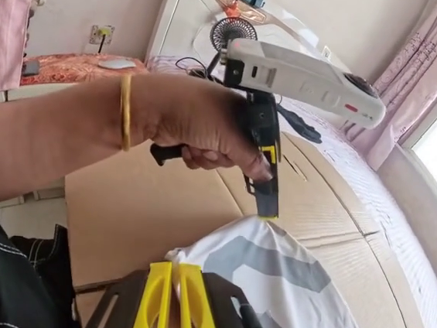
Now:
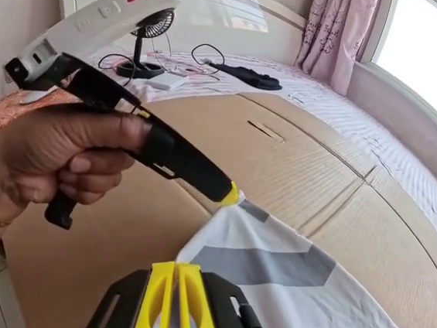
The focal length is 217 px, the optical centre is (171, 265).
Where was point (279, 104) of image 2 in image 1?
[313, 153]
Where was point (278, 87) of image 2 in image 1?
[319, 140]
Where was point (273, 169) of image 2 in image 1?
[292, 195]
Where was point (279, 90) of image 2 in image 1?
[318, 143]
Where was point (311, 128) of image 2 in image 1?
[332, 182]
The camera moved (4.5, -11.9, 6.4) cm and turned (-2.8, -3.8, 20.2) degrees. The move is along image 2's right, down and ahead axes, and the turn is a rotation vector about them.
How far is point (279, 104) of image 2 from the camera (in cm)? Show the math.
Same point in image 1: (313, 153)
Lens distortion: too large to triangulate
Estimated depth ≈ 80.0 cm
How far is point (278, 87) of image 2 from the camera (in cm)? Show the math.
Same point in image 1: (319, 140)
Lens distortion: too large to triangulate
Estimated depth ≈ 105.5 cm
